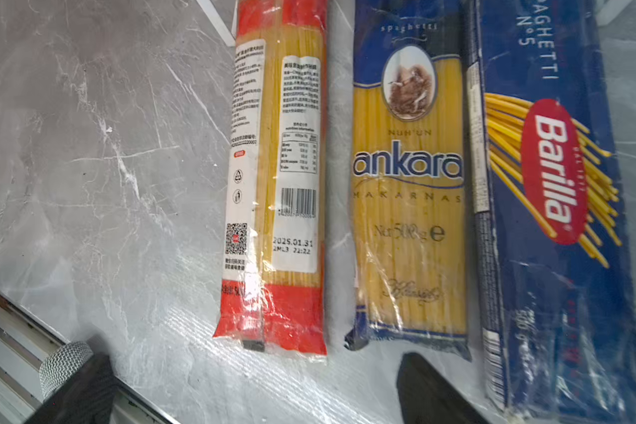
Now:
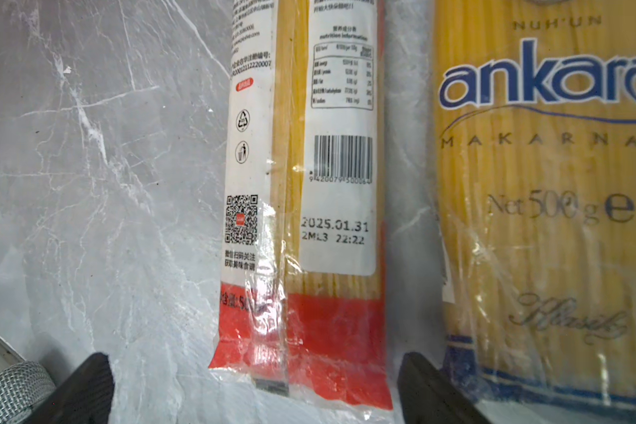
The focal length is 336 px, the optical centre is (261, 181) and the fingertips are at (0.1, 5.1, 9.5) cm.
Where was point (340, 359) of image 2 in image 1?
[295, 324]
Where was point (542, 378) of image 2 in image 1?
[397, 325]
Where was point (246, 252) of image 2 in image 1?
[239, 259]
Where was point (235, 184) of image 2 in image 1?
[232, 216]
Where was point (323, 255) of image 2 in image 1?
[286, 260]
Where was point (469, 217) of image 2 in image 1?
[365, 238]
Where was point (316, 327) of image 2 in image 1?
[281, 305]
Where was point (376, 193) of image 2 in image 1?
[317, 223]
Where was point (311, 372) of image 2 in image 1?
[278, 333]
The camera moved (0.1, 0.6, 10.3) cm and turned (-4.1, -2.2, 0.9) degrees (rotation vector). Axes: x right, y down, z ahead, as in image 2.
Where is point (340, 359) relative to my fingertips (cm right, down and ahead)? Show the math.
Match in image 1: (295, 324)
Lens distortion: small
Without the rotation = (295, 324) rotated by (4.1, 2.2, -0.9) degrees = (309, 296)
Shift in y = 296 - 359 = -63 px
Pixels from centre = 296 - 181 = 115 px
Depth = (focal length * move down - pixels from centre * move ahead) / shift = (336 * 0.6 - 115 * 10.3) / (-63) = (201.6 - 1184.5) / (-63) = -982.9 / (-63) = 15.6 cm
Right of the camera ≈ 3.7 cm
Down from the camera ≈ 7.7 cm
Offset = (right, down, depth) - fingertips = (3.7, 7.7, 15.6) - (0.1, 5.1, 9.5) = (3.6, 2.6, 6.1) cm
Between the fingers? no
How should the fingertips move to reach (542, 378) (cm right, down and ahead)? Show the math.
Match in image 1: (397, 325)
Lens distortion: small
Without the rotation = (397, 325) rotated by (4.1, 2.2, -0.9) degrees = (410, 297)
Shift in x = 410 - 542 = -132 px
Pixels from centre = 410 - 261 = 149 px
Depth = (focal length * move right - pixels from centre * move ahead) / shift = (336 * 0.1 - 149 * 10.3) / (-132) = (33.6 - 1534.7) / (-132) = -1501.1 / (-132) = 11.4 cm
Right of the camera ≈ 9.6 cm
Down from the camera ≈ 6.3 cm
Offset = (right, down, depth) - fingertips = (9.6, 6.3, 11.4) - (0.1, 5.1, 9.5) = (9.5, 1.2, 1.9) cm
Between the fingers? no
